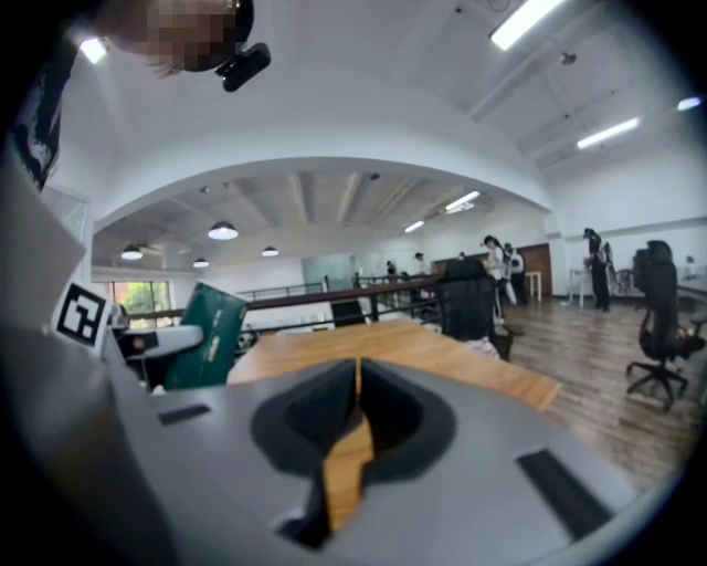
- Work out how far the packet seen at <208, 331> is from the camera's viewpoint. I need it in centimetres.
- Roughly 17 centimeters.
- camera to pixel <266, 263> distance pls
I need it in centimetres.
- Roughly 593 centimeters.
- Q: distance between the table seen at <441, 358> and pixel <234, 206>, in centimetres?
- Roughly 589 centimeters.
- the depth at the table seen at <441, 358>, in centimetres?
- Roughly 56 centimeters.
